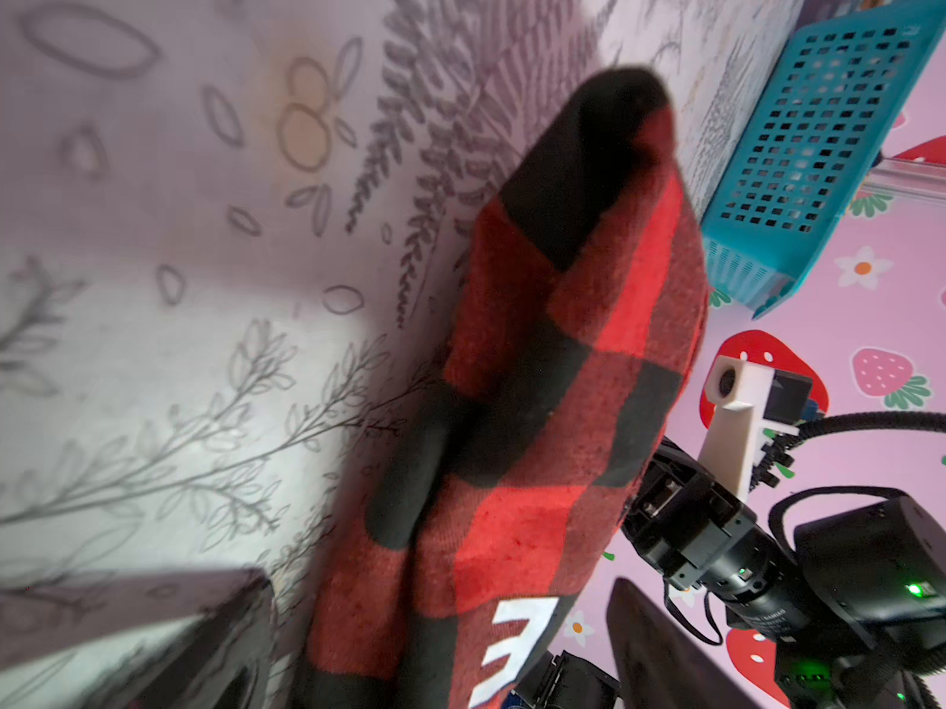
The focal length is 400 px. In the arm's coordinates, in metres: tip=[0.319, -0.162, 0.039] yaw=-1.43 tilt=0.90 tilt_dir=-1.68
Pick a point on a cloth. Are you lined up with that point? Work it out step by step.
Cloth: pixel (465, 557)
Going straight down, the gripper lands at: (440, 594)
Error right in the image ~ 0.009 m
Error up in the image ~ 0.005 m
Image right, in the arm's axes = (cos(yaw), sin(yaw)) = (cos(-1.43), sin(-1.43)) = (0.140, -0.990)
Image up, in the arm's axes = (-sin(yaw), cos(yaw)) = (0.990, 0.140)
Move = error right * image right + error up * image up = 0.009 * (0.140, -0.990) + 0.005 * (0.990, 0.140) = (0.006, -0.008) m
New position = tip + move = (0.319, -0.162) + (0.006, -0.008) = (0.325, -0.170) m
Length of the move = sqrt(0.006**2 + (-0.008)**2) = 0.010 m
Lined up (within 0.02 m)? 0.010 < 0.02, so yes
